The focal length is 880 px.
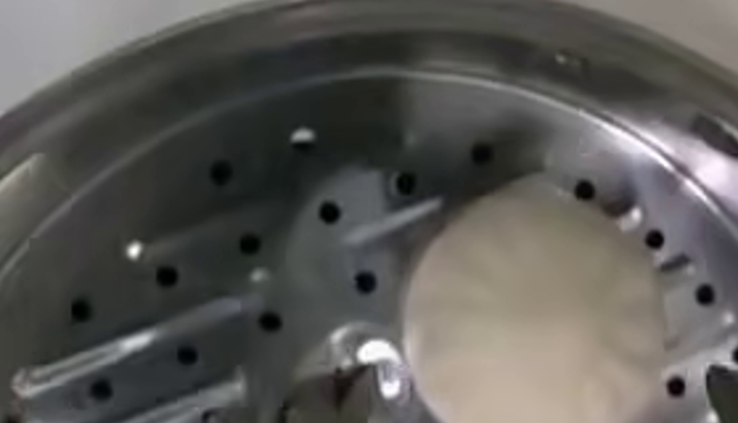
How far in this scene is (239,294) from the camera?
278 mm

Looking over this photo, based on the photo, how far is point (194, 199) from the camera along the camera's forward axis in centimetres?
27.6

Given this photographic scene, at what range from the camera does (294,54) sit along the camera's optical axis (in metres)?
0.254

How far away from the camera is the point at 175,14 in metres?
0.414

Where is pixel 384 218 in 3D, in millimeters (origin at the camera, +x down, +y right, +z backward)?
(2, 6, -272)

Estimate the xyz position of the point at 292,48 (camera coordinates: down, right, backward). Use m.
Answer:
(-0.045, -0.020, -0.245)

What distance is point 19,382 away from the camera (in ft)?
0.837

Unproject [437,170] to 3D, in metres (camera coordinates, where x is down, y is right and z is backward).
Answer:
(-0.012, 0.021, -0.263)

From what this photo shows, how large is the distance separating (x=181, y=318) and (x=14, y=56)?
19.2 centimetres

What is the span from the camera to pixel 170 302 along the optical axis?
0.916 ft

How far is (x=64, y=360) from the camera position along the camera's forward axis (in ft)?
0.857

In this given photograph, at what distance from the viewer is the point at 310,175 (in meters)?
0.276

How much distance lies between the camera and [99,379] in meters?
0.267
